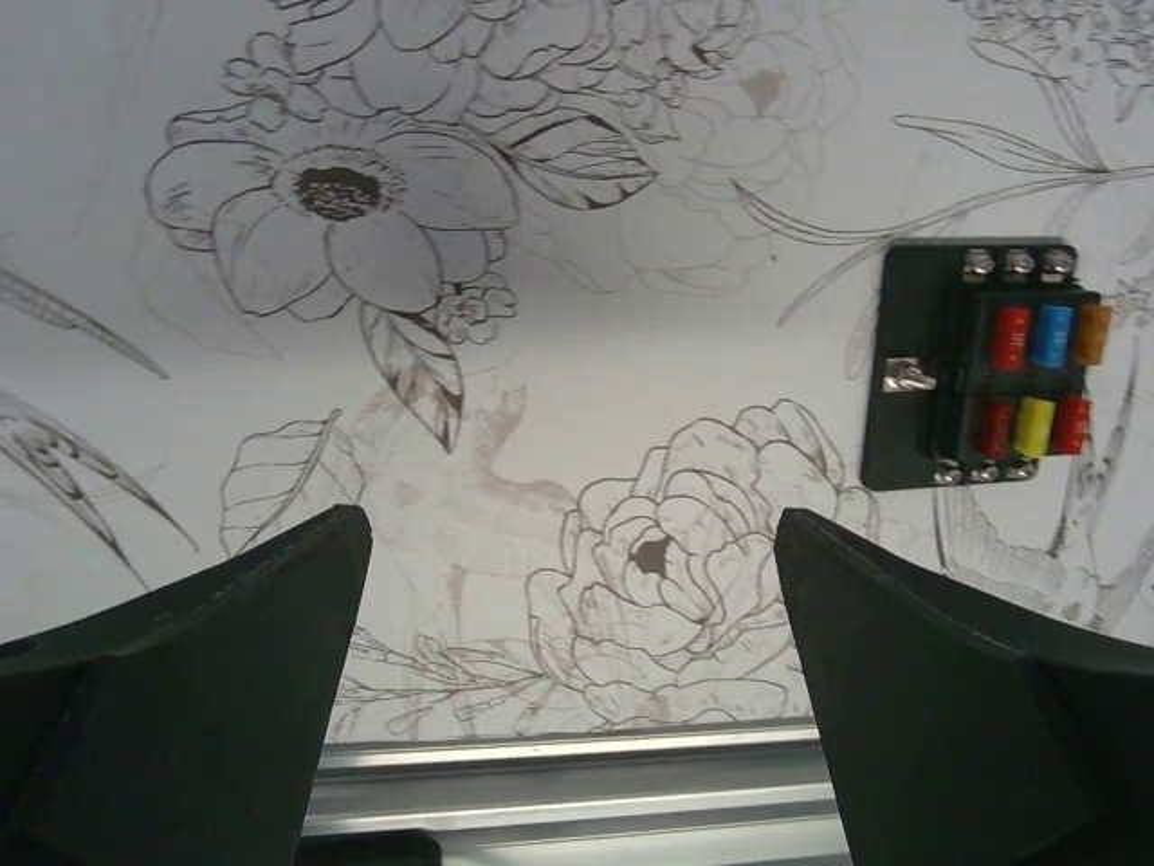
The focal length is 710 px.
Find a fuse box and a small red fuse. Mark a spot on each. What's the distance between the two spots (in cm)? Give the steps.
Fuse box: at (992, 332), depth ≈ 22.5 cm
Small red fuse: at (996, 423), depth ≈ 22.8 cm
Difference across the image ≈ 2.9 cm
Depth difference = 22.8 - 22.5 = 0.3 cm
Distance = √(difference across the image² + depth difference²) = √(2.9² + 0.3²) = 2.9 cm
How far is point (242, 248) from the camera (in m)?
0.200
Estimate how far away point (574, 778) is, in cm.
27.2
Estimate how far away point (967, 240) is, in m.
0.237
